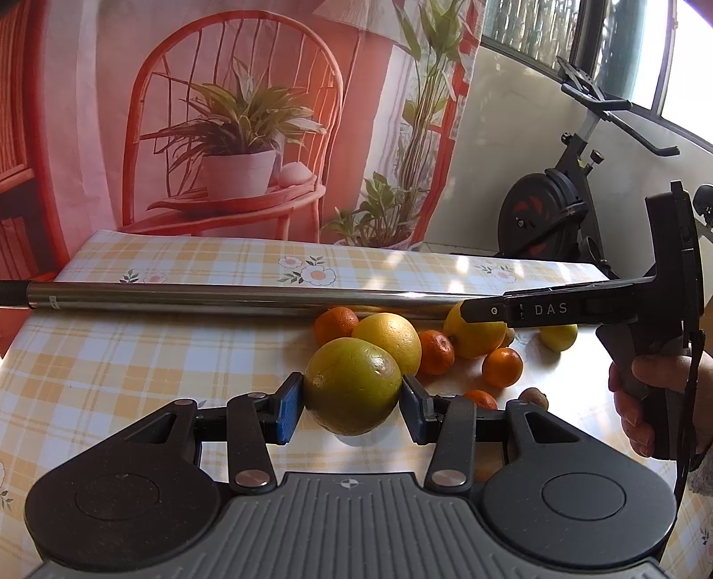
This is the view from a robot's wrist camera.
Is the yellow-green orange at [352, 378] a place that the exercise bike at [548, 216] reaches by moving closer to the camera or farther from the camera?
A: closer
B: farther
A

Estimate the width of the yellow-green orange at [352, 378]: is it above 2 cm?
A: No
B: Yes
B

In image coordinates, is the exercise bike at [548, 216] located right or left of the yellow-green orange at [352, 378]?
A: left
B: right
B

